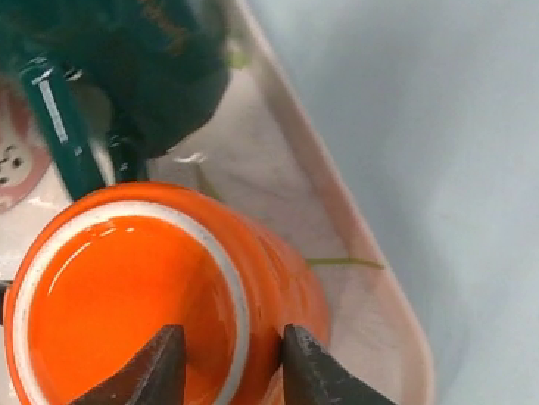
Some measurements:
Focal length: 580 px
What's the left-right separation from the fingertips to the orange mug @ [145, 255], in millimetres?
Should be 24 millimetres to the left.
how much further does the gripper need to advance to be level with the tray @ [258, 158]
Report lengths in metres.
The tray @ [258, 158] is 0.105 metres ahead.
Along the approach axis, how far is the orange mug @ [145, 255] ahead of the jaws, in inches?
Still 0.8 inches.
